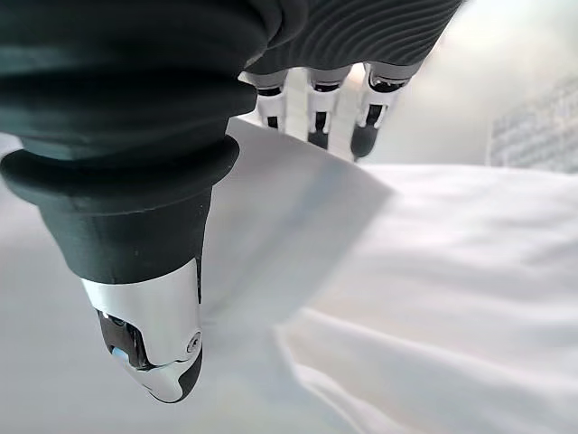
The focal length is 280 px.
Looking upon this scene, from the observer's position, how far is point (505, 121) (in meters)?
1.01

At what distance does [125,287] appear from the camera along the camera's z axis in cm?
10.2

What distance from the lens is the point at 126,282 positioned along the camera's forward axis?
101 millimetres

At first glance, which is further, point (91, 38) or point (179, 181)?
point (179, 181)

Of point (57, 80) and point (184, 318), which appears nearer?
point (57, 80)

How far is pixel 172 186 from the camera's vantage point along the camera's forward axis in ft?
0.26

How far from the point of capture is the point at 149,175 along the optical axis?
0.244 feet

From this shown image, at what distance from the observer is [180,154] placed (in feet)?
0.26

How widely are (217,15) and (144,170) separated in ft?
0.13

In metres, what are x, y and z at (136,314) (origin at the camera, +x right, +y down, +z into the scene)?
(-0.055, 0.033, 0.111)

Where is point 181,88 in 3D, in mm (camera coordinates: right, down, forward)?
(-21, -31, 63)

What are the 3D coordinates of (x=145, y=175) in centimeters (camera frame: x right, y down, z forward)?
(-3.4, -1.4, 7.4)

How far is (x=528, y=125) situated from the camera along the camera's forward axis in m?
0.92

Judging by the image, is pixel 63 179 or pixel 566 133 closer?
pixel 63 179

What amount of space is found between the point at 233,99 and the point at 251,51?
0.51 inches

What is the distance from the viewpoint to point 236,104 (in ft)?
0.25

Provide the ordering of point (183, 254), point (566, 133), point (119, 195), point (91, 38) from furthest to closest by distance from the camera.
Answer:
1. point (566, 133)
2. point (183, 254)
3. point (119, 195)
4. point (91, 38)

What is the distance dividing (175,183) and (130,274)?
1.63 inches

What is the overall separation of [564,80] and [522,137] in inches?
7.47

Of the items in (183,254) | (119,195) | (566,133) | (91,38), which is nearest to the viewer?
(91,38)

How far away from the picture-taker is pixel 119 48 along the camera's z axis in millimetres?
54

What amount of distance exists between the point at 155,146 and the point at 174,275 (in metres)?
0.05

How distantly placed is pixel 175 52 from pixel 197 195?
0.134 ft
